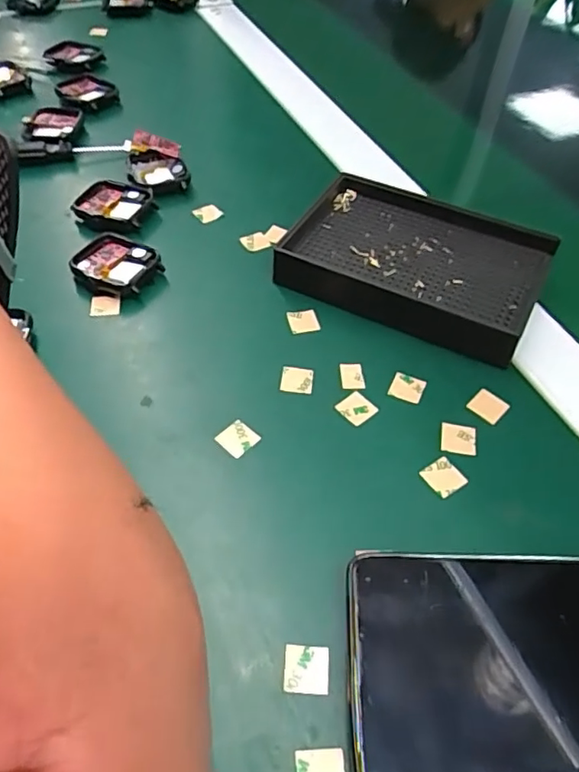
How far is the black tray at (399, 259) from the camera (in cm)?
32.6
